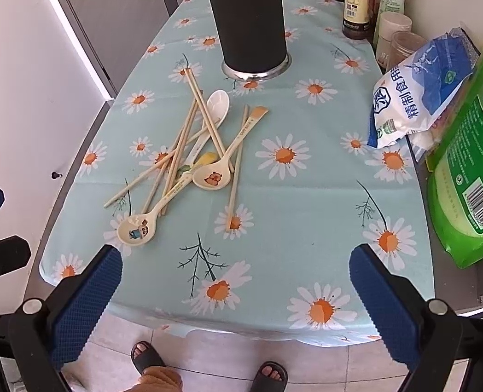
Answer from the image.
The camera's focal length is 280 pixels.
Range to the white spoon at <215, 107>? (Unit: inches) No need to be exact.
15 inches
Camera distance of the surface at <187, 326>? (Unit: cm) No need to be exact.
28 centimetres
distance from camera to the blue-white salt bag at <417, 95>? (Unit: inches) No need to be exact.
11 inches
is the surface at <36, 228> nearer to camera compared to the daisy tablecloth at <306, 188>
no
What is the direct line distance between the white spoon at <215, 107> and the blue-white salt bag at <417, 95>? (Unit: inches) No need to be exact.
11 inches
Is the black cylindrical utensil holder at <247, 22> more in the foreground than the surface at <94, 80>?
yes
